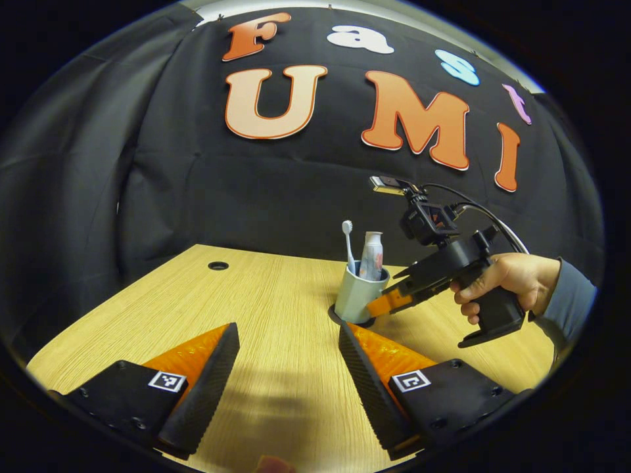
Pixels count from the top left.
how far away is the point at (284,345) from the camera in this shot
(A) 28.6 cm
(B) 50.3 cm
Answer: A
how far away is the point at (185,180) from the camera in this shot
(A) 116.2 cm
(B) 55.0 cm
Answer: B
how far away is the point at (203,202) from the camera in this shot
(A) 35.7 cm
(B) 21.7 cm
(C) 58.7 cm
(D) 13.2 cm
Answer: C
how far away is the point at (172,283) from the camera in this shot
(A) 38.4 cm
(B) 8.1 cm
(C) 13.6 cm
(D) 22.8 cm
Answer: A
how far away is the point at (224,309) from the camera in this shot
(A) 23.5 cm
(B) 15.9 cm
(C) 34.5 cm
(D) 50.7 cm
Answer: C
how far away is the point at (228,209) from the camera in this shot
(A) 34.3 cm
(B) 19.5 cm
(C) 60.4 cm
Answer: C
